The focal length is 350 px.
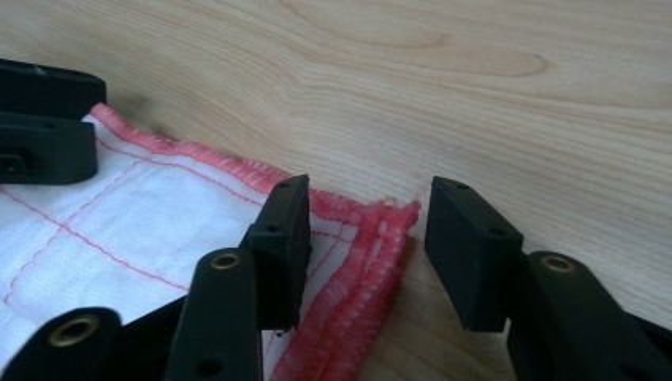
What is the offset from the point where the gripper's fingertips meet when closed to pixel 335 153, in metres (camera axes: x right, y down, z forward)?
(-0.009, -0.021, 0.026)

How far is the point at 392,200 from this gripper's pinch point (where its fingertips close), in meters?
0.02

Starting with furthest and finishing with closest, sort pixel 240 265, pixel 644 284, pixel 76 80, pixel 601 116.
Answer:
pixel 76 80, pixel 601 116, pixel 644 284, pixel 240 265

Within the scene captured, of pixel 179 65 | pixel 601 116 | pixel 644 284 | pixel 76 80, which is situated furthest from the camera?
pixel 179 65

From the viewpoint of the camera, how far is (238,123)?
0.16m

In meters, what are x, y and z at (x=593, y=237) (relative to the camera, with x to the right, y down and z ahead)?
(0.079, 0.014, 0.104)

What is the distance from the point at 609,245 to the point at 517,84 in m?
0.07

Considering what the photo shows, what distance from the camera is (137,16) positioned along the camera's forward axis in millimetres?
219

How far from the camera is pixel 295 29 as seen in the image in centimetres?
17.8

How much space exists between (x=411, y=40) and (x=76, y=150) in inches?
5.59

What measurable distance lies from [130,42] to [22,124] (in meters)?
0.12

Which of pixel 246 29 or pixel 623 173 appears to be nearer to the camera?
pixel 623 173

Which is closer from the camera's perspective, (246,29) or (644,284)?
(644,284)

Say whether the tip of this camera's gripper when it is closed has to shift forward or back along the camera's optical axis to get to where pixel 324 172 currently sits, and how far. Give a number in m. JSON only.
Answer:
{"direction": "forward", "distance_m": 0.023}

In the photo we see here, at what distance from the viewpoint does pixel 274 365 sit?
0.08 m

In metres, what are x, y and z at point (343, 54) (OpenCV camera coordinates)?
(0.004, -0.064, 0.162)

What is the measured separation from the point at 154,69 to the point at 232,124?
0.237ft

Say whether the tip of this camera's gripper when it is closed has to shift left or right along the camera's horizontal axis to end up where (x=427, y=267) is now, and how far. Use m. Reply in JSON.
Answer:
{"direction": "right", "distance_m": 0.019}

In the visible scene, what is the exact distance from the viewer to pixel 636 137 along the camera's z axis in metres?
0.11

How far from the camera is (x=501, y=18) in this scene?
150 mm

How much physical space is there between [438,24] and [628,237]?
0.11 m

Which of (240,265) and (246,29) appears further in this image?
(246,29)

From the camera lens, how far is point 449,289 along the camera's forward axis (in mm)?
83

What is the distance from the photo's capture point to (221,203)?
10.9 centimetres

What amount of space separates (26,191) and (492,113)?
18.0 centimetres

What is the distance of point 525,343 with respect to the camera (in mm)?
65

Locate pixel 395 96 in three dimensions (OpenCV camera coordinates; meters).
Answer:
(0.025, -0.039, 0.144)
